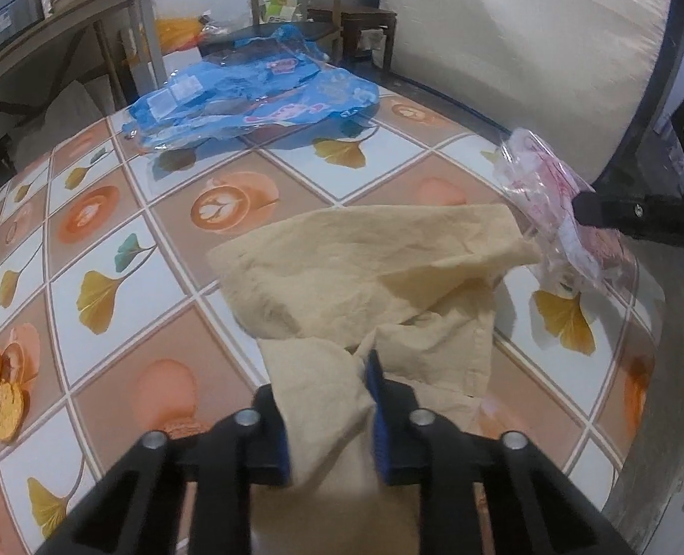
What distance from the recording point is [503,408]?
119 mm

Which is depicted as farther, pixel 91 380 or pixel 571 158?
pixel 571 158

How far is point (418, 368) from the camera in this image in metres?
0.126

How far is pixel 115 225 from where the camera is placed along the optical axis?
0.579 ft

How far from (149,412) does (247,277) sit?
82mm

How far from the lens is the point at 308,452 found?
0.084 m

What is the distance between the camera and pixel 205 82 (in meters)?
0.231

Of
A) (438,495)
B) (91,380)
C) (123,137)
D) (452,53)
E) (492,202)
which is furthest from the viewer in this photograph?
(452,53)

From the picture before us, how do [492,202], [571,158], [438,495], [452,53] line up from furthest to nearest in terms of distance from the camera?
[452,53]
[571,158]
[492,202]
[438,495]

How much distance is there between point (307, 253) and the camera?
0.485 feet

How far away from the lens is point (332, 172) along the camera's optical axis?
0.204 meters

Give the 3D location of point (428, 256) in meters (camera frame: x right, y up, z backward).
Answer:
(0.044, 0.011, -0.150)

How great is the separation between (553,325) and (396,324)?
0.094 meters

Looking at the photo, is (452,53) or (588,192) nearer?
(588,192)

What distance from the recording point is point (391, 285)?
0.455 ft

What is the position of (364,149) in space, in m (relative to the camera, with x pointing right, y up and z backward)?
(0.017, 0.098, -0.222)

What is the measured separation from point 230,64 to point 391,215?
0.260m

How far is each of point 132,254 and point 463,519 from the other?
0.207m

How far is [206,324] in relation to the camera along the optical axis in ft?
0.458

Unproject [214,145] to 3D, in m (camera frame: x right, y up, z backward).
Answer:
(-0.108, 0.112, -0.228)

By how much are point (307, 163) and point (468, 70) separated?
1.437 meters

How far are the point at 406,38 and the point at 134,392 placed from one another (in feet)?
5.928

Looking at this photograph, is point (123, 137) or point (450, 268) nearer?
point (450, 268)
